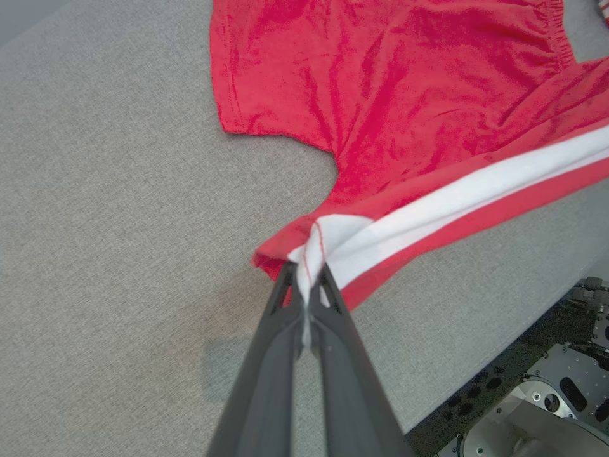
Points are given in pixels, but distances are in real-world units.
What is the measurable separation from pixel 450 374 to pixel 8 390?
0.34 m

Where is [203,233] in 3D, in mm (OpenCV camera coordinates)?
(-77, 4, 241)

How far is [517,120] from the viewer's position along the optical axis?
0.26 metres

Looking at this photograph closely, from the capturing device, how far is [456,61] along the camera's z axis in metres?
0.27

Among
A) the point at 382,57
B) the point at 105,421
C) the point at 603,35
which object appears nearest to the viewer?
the point at 105,421

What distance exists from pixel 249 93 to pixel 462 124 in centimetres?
17.5

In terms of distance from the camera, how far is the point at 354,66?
26.0 centimetres

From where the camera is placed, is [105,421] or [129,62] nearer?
[105,421]

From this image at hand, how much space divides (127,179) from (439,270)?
10.25 inches

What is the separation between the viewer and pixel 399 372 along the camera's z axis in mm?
238

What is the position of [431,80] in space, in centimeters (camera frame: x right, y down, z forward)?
(10.6, -12.4, 26.1)

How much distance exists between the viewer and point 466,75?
26.6 centimetres

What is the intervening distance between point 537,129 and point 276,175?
21.9 cm

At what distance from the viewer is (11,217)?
24.2 cm

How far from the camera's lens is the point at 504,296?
9.97 inches

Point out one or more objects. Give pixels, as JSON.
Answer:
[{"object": "garment", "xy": [314, 248]}]

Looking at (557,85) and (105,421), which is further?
(557,85)

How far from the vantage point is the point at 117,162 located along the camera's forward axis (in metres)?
0.25
